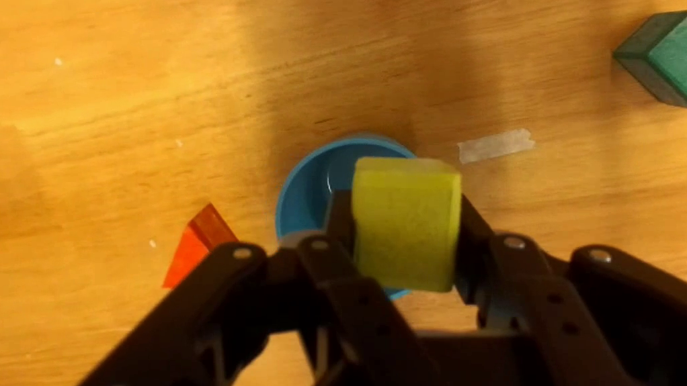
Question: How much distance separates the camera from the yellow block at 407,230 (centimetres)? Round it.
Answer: 15 cm

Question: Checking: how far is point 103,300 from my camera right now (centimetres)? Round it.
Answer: 35 cm

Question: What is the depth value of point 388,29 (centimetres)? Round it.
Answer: 28 cm

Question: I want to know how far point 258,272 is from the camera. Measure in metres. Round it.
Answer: 0.11 m

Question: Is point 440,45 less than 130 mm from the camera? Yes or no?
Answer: No

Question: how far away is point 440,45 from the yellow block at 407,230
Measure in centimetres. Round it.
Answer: 17 cm

